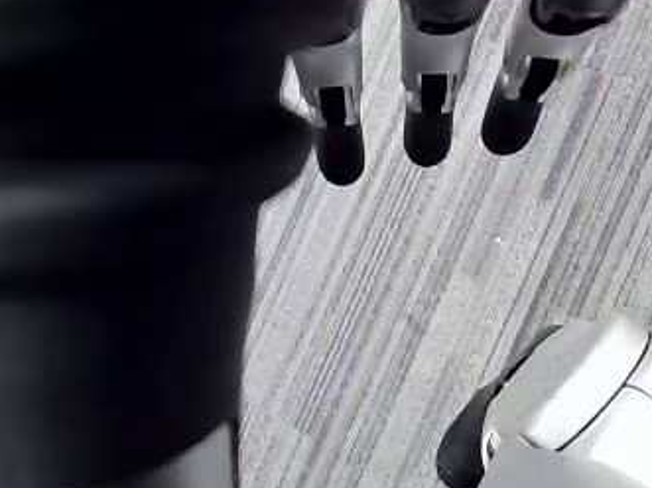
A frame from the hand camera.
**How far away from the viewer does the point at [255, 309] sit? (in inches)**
27.4 inches from the camera.

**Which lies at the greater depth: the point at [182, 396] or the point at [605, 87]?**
The point at [605, 87] is deeper.

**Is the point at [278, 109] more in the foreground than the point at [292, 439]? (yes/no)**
yes

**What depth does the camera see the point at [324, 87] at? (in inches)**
Roughly 5.7 inches from the viewpoint.

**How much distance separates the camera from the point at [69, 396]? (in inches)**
Estimated at 2.3 inches.

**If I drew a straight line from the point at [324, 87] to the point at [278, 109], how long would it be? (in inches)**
~3.3 inches

